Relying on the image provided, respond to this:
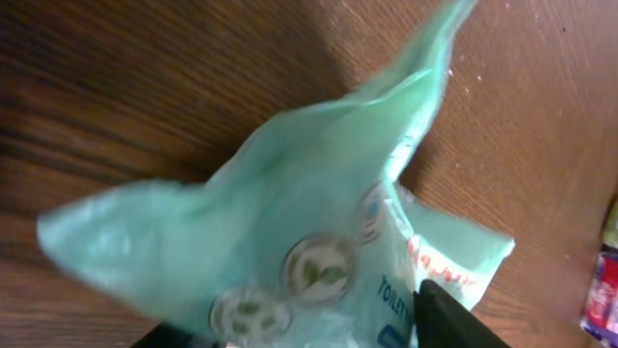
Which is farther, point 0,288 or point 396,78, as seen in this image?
point 396,78

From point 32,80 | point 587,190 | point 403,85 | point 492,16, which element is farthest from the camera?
point 587,190

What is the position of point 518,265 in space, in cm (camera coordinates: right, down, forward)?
(15.5, 6.7, 25.1)

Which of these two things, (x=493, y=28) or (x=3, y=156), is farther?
(x=493, y=28)

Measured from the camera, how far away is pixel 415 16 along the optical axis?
0.120 m

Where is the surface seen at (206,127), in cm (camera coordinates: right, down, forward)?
(-2.5, -1.1, 8.4)

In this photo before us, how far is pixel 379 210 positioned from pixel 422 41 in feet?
0.239

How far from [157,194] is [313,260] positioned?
0.123ft

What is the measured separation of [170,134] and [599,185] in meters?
0.435

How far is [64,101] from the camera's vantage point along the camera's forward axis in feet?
0.217

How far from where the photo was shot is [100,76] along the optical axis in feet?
0.225

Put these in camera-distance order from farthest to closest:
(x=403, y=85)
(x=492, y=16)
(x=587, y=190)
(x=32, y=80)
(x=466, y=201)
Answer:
(x=587, y=190)
(x=466, y=201)
(x=492, y=16)
(x=403, y=85)
(x=32, y=80)

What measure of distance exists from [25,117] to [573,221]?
0.402 meters

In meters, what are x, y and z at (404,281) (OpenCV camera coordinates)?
(0.024, 0.027, 0.086)

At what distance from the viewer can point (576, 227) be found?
0.334m

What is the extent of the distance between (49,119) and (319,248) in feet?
0.195

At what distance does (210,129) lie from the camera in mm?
85

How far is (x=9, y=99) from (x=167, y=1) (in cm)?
3.4

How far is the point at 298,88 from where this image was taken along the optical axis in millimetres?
97

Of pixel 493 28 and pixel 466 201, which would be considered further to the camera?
pixel 466 201

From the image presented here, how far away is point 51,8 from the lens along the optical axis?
0.062 m

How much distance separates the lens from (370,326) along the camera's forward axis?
0.266ft

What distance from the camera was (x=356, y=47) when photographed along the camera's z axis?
0.352ft
